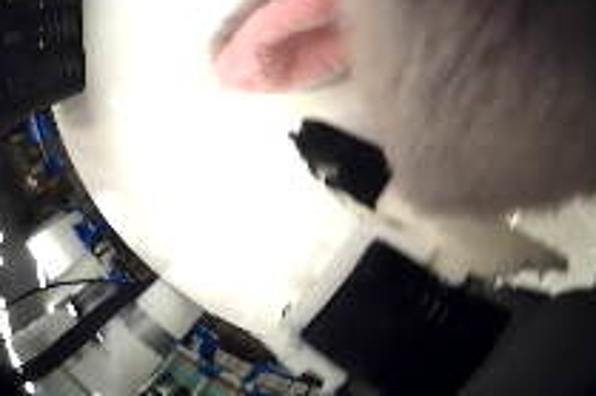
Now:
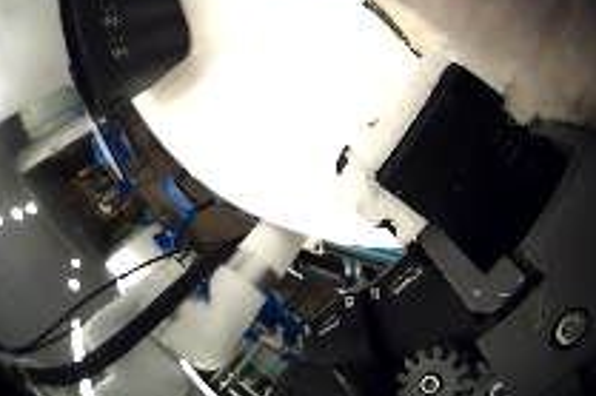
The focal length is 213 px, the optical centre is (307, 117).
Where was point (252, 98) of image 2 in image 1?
[137, 178]
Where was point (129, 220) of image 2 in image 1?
[53, 203]
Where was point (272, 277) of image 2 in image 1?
[168, 339]
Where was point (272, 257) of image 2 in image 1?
[168, 322]
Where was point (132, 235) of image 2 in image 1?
[54, 218]
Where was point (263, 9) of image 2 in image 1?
[145, 83]
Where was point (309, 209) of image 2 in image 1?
[203, 296]
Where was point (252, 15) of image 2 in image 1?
[134, 84]
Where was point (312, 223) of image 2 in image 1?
[207, 305]
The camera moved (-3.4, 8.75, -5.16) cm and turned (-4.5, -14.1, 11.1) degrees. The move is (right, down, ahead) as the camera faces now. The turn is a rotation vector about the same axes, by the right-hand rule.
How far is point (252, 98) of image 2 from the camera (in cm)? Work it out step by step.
In image 1: (137, 178)
Lens distortion: too large to triangulate
Estimated depth ≈ 24.3 cm
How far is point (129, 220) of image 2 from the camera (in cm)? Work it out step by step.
In image 1: (53, 203)
Lens distortion: too large to triangulate
Estimated depth ≈ 468.8 cm
